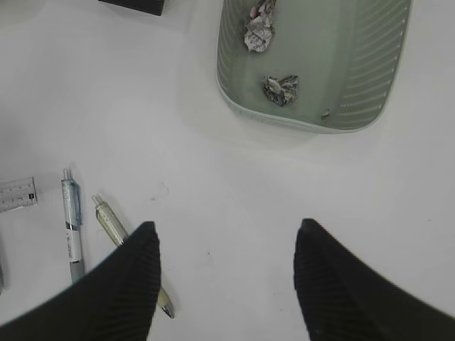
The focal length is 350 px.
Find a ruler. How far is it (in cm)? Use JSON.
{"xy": [18, 195], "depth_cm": 36.8}
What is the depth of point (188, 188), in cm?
37.3
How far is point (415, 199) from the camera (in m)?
0.38
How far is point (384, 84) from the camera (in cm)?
30.5
